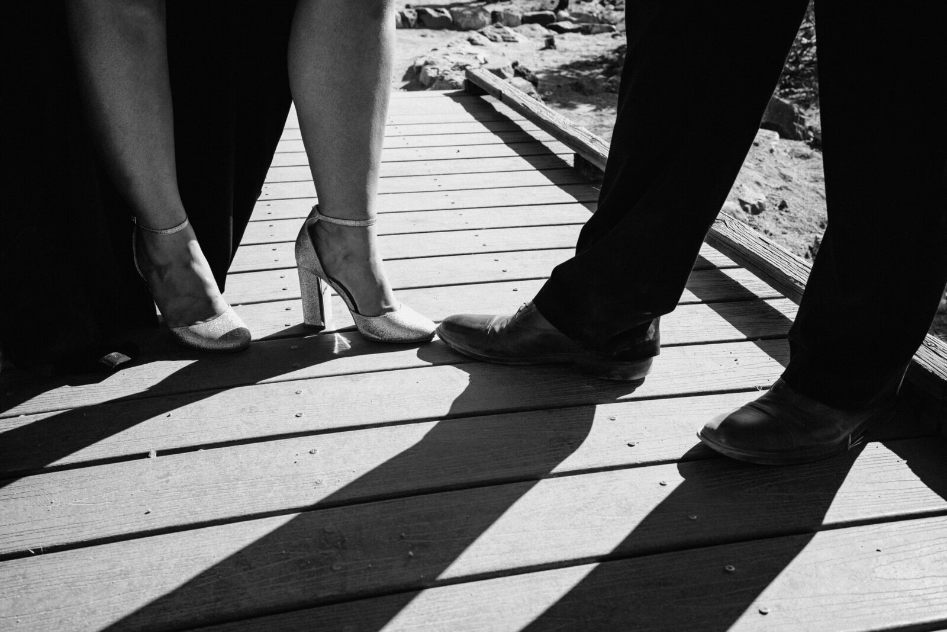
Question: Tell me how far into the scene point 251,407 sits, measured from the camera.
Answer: 1.53 meters

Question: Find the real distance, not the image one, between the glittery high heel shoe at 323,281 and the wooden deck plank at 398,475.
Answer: 0.39 meters

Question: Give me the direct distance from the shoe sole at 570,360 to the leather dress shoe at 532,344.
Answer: 0.05 meters

